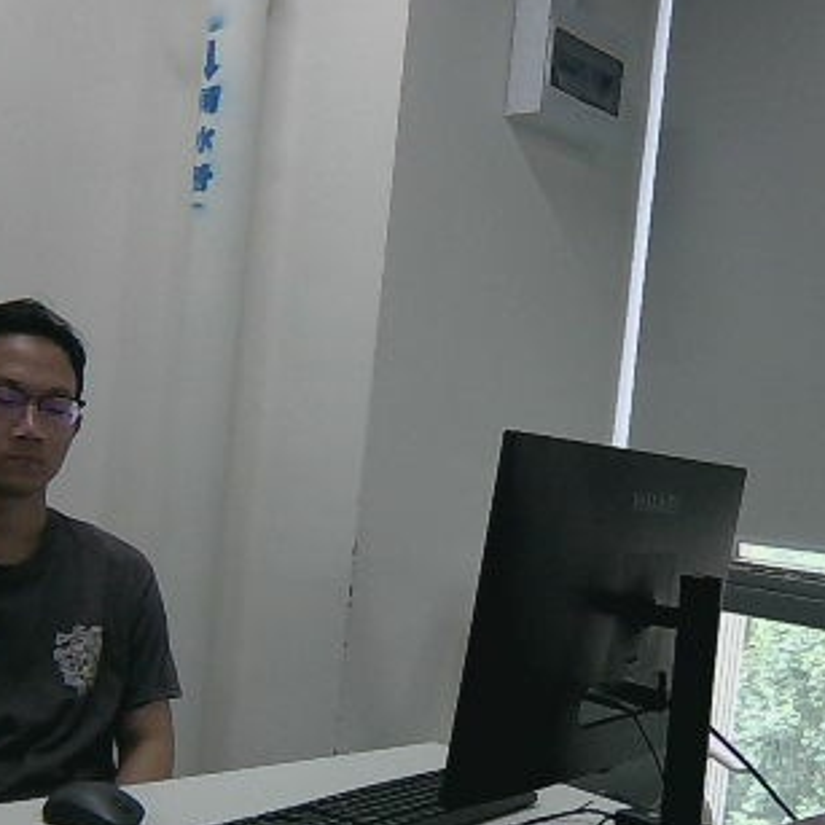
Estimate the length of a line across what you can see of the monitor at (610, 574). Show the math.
Physical size ≈ 31.6 cm
Edge pixels: (576, 781), (631, 449)
Apparent size = √((631 - 576)² + (781 - 449)²) = 337 px
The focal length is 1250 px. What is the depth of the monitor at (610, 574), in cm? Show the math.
Depth = focal length · physical size / apparent size = 1250 · 31.6 / 337 = 117.2 cm
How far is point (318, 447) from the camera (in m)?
2.384
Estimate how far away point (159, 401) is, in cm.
262.7
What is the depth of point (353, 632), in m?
2.359
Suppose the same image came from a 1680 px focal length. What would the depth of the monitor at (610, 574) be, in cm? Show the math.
Depth = focal length · physical size / apparent size = 1680 · 31.6 / 337 = 157.5 cm
